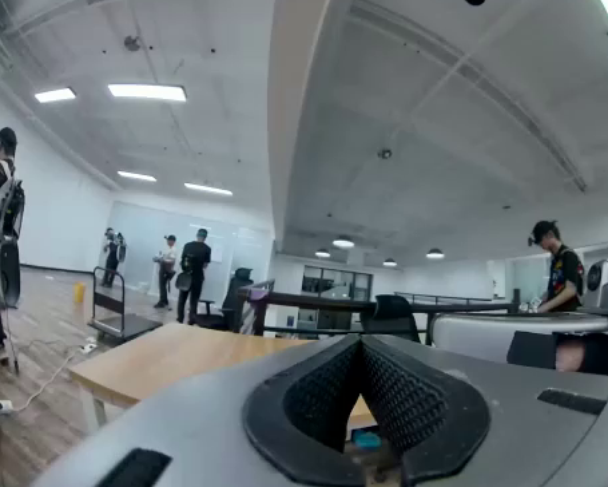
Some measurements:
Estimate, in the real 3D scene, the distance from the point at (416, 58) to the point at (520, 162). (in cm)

255.9 centimetres

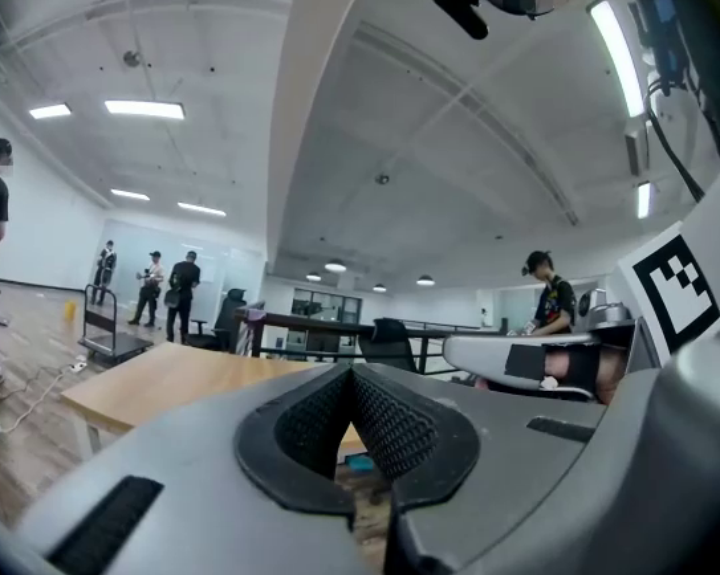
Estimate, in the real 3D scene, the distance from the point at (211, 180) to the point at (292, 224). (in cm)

224.9 centimetres

